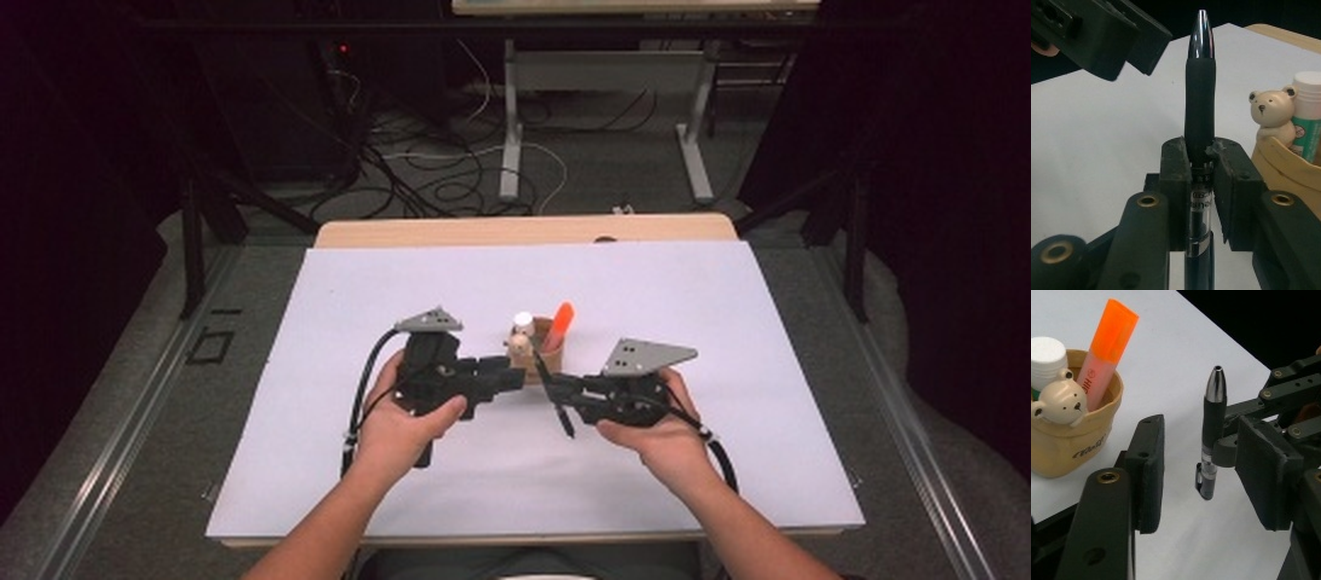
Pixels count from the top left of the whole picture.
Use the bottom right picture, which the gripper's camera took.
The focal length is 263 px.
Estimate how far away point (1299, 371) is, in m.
0.185
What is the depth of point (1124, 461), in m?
0.082
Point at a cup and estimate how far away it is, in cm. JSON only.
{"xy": [1048, 440], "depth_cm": 18.5}
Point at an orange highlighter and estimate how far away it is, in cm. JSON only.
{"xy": [1108, 345], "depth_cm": 19.4}
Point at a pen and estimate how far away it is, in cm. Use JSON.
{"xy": [1214, 419], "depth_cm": 14.2}
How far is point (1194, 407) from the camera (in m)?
0.352
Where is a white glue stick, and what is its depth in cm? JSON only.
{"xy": [1043, 357], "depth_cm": 15.8}
